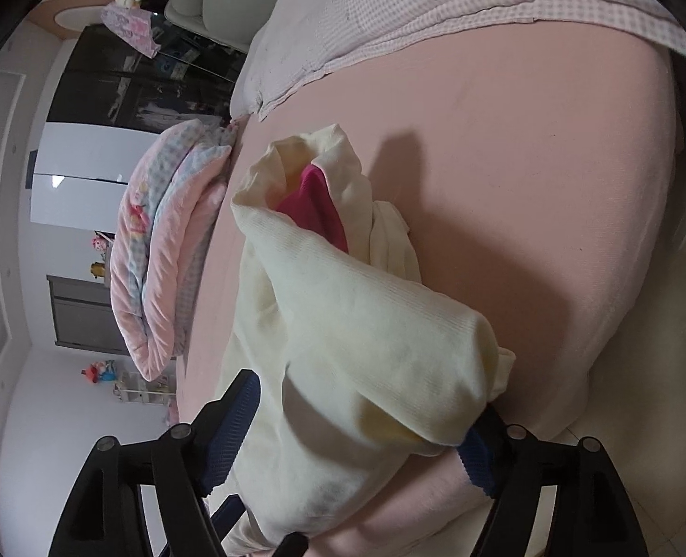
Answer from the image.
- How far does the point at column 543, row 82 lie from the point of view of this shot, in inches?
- Approximately 3.0 in
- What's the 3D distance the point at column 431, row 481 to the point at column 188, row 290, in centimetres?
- Approximately 97.7 cm
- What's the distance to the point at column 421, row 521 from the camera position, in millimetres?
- Approximately 99 mm
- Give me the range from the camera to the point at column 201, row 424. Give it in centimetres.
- Approximately 7.1 cm
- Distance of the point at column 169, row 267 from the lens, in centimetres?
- Approximately 74.3 cm
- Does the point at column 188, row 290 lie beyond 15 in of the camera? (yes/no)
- Yes
